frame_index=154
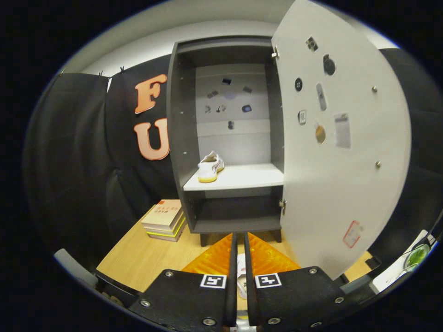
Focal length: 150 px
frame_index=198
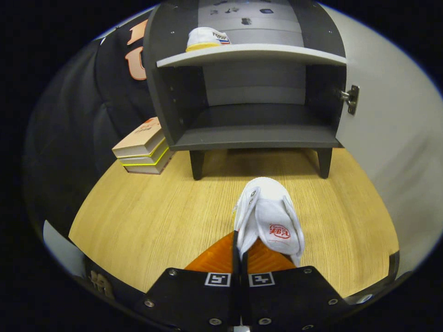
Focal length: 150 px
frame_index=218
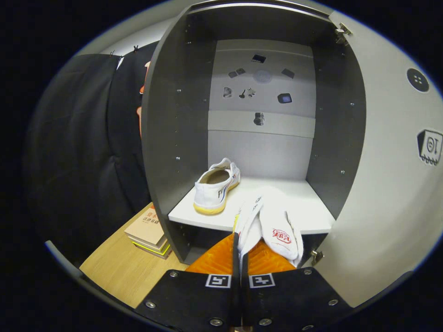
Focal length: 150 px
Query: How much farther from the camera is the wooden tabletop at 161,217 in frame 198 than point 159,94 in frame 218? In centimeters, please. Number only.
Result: 6.2
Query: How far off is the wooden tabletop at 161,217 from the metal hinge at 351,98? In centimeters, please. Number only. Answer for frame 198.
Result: 43.8
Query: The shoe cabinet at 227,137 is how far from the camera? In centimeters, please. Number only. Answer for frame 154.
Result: 71.9
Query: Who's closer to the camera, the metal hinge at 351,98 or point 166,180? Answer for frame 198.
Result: metal hinge at 351,98
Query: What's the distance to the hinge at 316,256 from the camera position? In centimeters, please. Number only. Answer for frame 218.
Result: 21.8
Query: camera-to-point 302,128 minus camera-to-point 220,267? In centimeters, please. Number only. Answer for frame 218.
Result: 34.4
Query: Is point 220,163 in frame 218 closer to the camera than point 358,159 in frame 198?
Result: No.
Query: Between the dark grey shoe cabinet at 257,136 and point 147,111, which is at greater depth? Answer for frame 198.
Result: point 147,111
